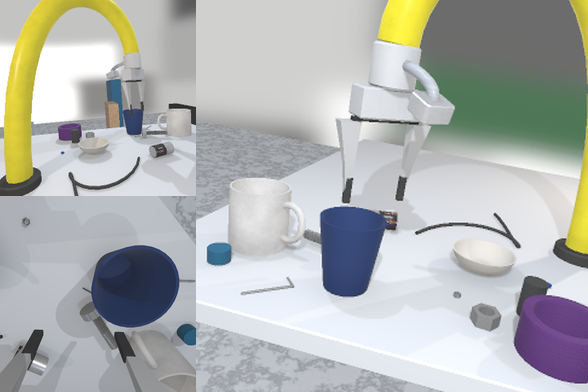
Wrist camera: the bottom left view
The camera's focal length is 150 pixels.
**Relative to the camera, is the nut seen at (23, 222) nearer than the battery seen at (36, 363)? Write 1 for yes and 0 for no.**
1

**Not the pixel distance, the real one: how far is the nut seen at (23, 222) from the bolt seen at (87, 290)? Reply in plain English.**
The real-world distance between the nut seen at (23, 222) and the bolt seen at (87, 290) is approximately 14.3 centimeters.

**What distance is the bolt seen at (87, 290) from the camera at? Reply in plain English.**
From where the picture was taken, the bolt seen at (87, 290) is about 24.7 centimeters away.

